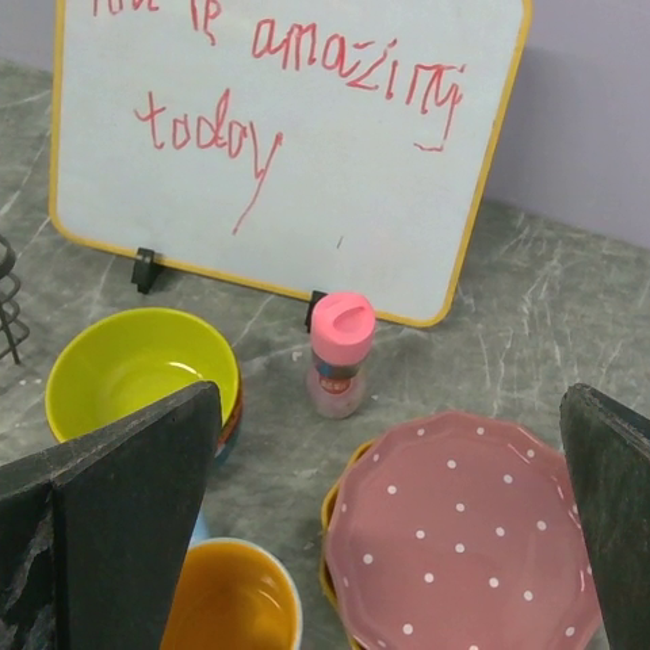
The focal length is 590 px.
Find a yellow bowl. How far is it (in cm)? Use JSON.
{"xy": [149, 351], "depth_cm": 41.4}
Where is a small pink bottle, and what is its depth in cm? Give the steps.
Location: (344, 312)
Endpoints: (313, 352), (364, 358)
Apparent span = √((364 - 313)² + (358 - 352)²) = 51 px
True span ≈ 3.5 cm
Depth = focal length · true span / apparent span = 590 · 3.5 / 51 = 40.5 cm
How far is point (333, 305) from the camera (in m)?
0.380
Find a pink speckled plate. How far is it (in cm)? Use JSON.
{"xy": [455, 547], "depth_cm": 41.3}
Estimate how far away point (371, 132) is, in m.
0.463
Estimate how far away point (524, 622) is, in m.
0.390
